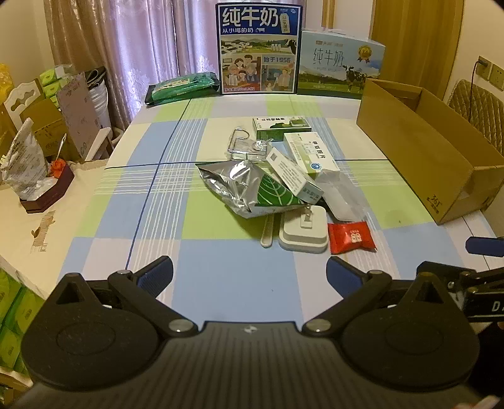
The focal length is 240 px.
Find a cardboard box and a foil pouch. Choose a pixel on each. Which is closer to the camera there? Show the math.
Cardboard box: at (449, 164), depth ≈ 27.2 cm
Foil pouch: at (244, 186), depth ≈ 30.9 cm
Comparison: 27.2 < 30.9
Closer to the camera: cardboard box
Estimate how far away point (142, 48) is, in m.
1.196
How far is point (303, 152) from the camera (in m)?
0.408
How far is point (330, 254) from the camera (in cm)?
29.2
